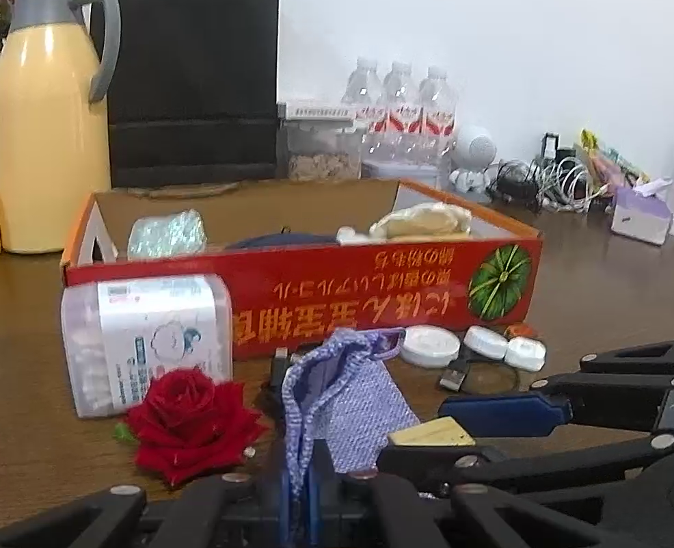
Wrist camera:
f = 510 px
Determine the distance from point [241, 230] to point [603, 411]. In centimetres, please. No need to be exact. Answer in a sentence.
Between point [241, 230] and point [603, 411], the distance is 40 centimetres.

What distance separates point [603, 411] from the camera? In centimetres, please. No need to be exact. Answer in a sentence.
Relative to the camera, point [603, 411] sits at a depth of 17 centimetres.

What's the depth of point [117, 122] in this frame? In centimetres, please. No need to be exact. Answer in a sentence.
The depth of point [117, 122] is 61 centimetres.

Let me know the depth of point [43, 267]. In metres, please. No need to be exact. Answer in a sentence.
Relative to the camera, point [43, 267] sits at a depth of 0.45 metres.

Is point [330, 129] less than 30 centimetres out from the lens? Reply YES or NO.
NO

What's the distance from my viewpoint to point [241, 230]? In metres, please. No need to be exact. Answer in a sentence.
From the viewpoint of this photo, point [241, 230] is 0.51 metres away.

